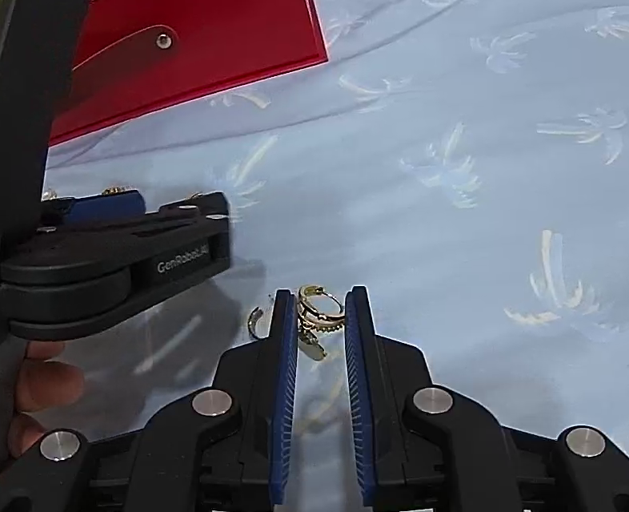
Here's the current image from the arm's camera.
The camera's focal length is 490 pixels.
(1) From where this photo was taken, how far away is the point at (x=623, y=436) in cm? Leave out the unit.
Solution: 13.8
(2) From where this photo was taken, how far away is the point at (x=40, y=262) in cm? Leave out the unit.
Solution: 10.6
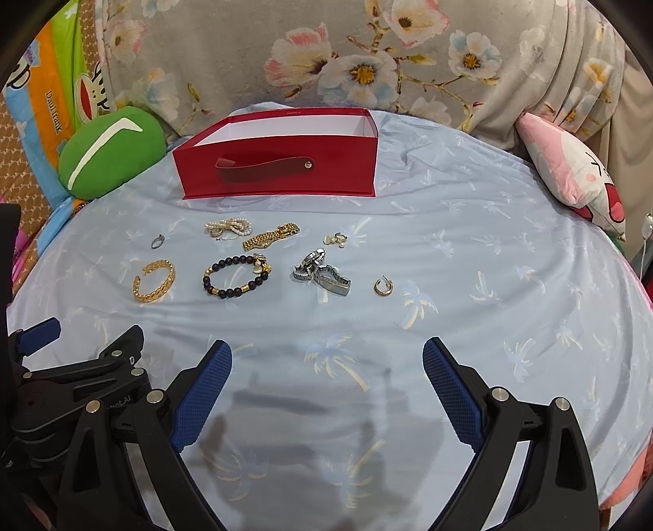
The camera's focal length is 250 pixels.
(3) From where this photo was taken, how far away is the point at (x=325, y=348) in cm? Leave out the unit.
Solution: 19.5
(4) From where this photo was taken, how far away is the point at (x=289, y=219) in cm? Leave out the unit.
Solution: 31.7
